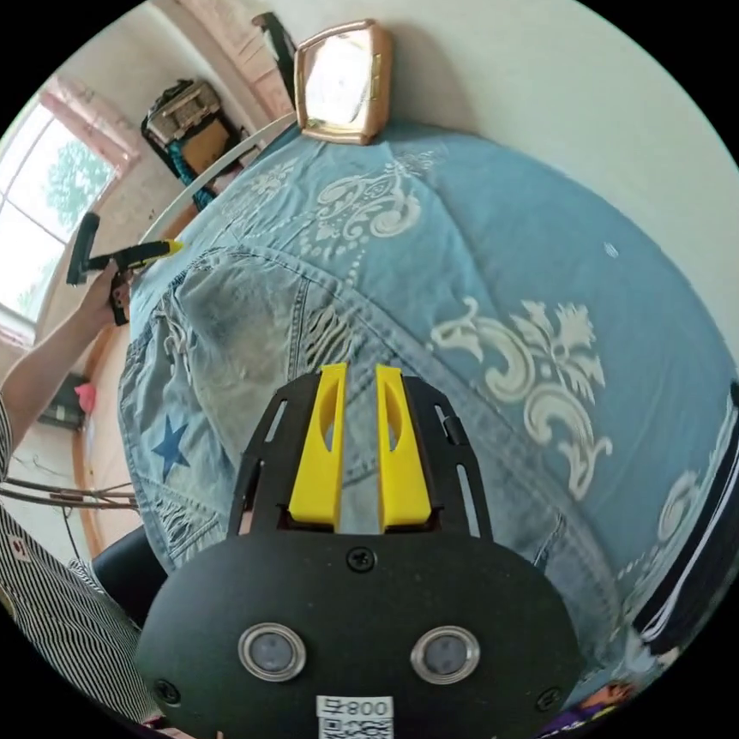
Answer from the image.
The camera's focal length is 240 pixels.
[request] What's the distance from my viewpoint to the surface at (465, 201)? Answer in a sentence.
[reply] It's 12.9 inches away.
[request] What's the distance from my viewpoint to the surface at (561, 377)? Answer in a sentence.
[reply] It's 8.9 inches away.
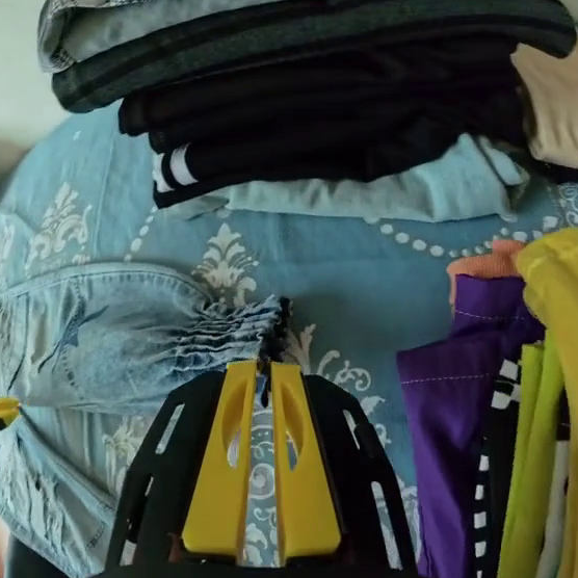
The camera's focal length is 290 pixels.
[request] What's the distance from my viewpoint to the surface at (93, 499)? Answer in a sentence.
[reply] It's 10.7 inches away.
[request] What's the distance from my viewpoint to the surface at (129, 280)? Answer in a sentence.
[reply] It's 14.0 inches away.
